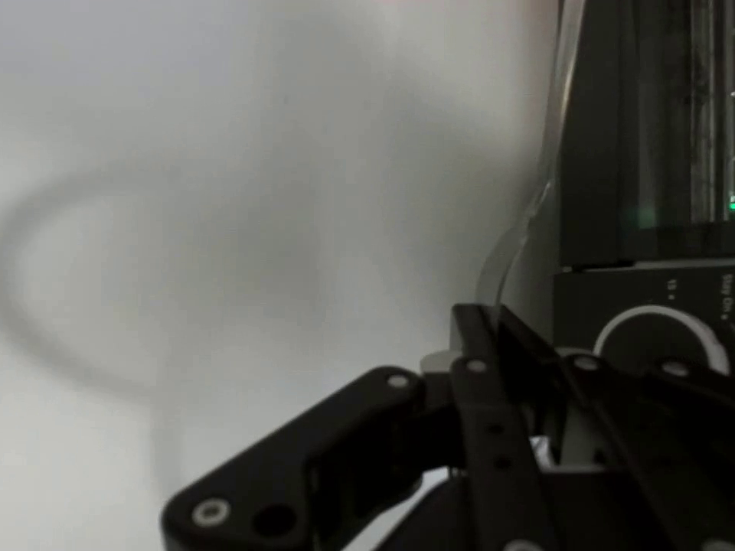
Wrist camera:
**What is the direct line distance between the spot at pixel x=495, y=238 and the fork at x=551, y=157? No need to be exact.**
5 centimeters.

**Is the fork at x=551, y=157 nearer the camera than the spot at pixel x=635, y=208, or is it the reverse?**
The spot at pixel x=635, y=208.

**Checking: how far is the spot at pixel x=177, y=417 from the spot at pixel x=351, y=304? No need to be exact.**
7 centimeters.

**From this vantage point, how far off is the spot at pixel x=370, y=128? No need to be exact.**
22 centimeters.

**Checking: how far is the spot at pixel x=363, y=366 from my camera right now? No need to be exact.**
21 centimeters.

